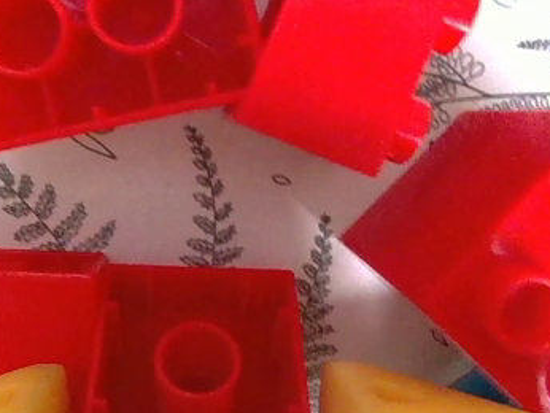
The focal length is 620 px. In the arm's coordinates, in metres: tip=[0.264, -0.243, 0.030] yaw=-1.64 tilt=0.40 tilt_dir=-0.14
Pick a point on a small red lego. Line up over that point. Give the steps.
Small red lego: at (92, 8)
Where the gripper would land: (196, 391)
Offset right in the picture ≈ -0.014 m
Offset up in the picture ≈ 0.056 m
Picture right, in the arm's axes = (cos(yaw), sin(yaw)) = (cos(-1.64), sin(-1.64)) = (-0.069, -0.998)
Picture up, in the arm's axes = (-sin(yaw), cos(yaw)) = (0.998, -0.069)
Move = offset right × picture right + offset up × picture up = -0.014 × (-0.069, -0.998) + 0.056 × (0.998, -0.069) = (0.057, 0.010) m
New position = tip + move = (0.264, -0.243) + (0.057, 0.010) = (0.321, -0.233) m
Length of the move = √(0.057² + 0.010²) = 0.058 m
Lined up to begin with (within 0.02 m)? 0.058 ≥ 0.02, so no
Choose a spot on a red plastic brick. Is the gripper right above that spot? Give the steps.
Red plastic brick: at (534, 231)
Where the gripper would land: (196, 391)
Offset right in the picture ≈ 0.041 m
Offset up in the picture ≈ 0.026 m
Picture right, in the arm's axes = (cos(yaw), sin(yaw)) = (cos(-1.64), sin(-1.64)) = (-0.069, -0.998)
Picture up, in the arm's axes = (-sin(yaw), cos(yaw)) = (0.998, -0.069)
Move = offset right × picture right + offset up × picture up = 0.041 × (-0.069, -0.998) + 0.026 × (0.998, -0.069) = (0.023, -0.043) m
New position = tip + move = (0.264, -0.243) + (0.023, -0.043) = (0.287, -0.286) m
Length of the move = √(0.023² + (-0.043)²) = 0.049 m
Lined up (within 0.02 m)? 0.049 ≥ 0.02, so no
